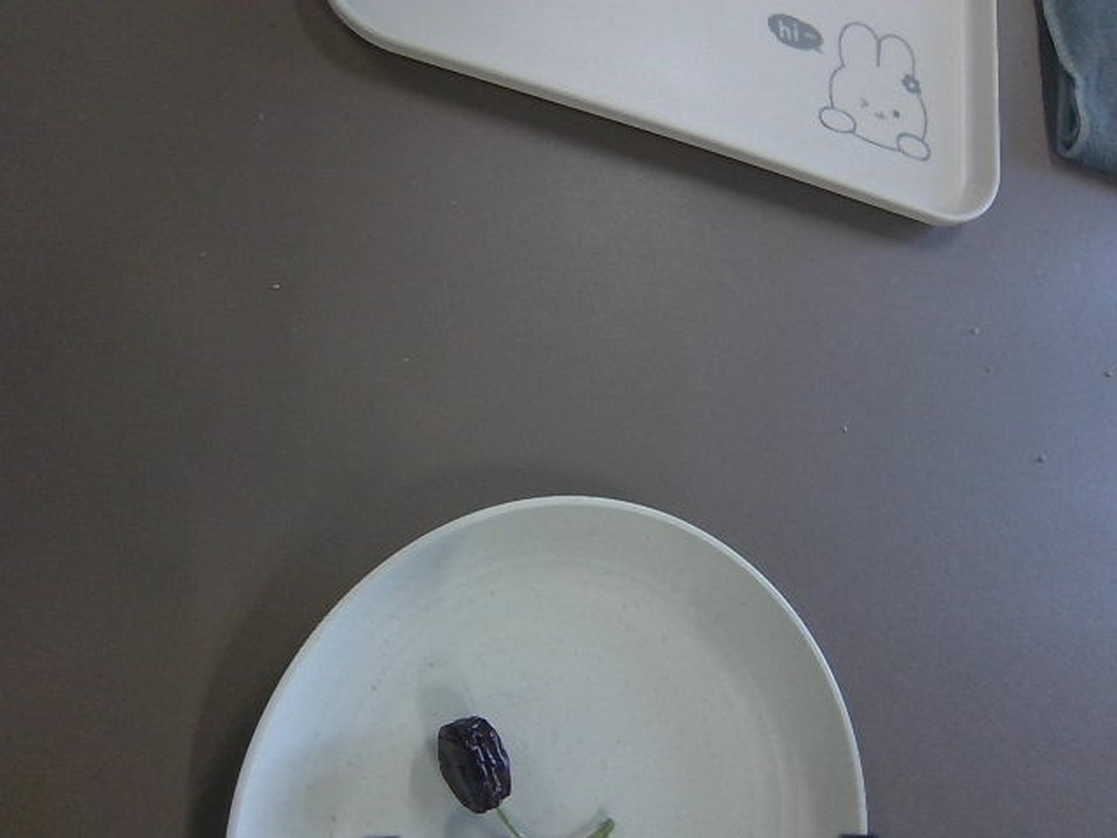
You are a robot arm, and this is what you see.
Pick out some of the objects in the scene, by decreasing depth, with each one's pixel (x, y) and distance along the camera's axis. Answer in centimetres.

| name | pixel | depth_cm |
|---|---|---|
| blue-gray cloth | [1082, 32] | 41.8 |
| white rectangular tray | [892, 105] | 37.4 |
| white round plate | [630, 667] | 27.8 |
| dark dried fruit | [472, 755] | 24.1 |

